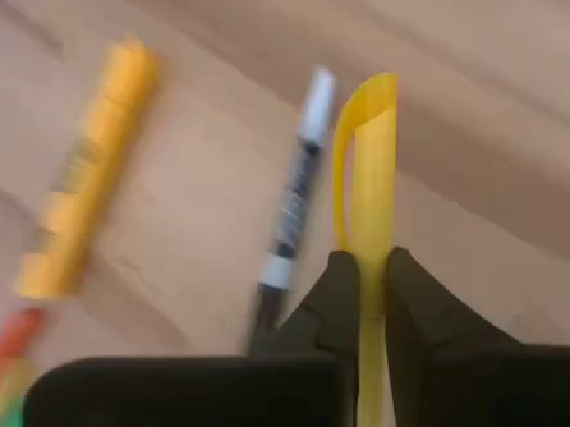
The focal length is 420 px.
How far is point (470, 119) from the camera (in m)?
0.167
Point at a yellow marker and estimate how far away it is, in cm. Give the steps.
Position in the image: (51, 266)
Edges: (39, 299), (139, 42)
Apparent span = √((139 - 39)² + (299 - 42)²) = 276 px
True span ≈ 12.2 cm
Distance = focal length × true span / apparent span = 420 × 12.2 / 276 = 18.6 cm
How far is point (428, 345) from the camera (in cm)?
6.2
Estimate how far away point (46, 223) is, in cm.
20.0
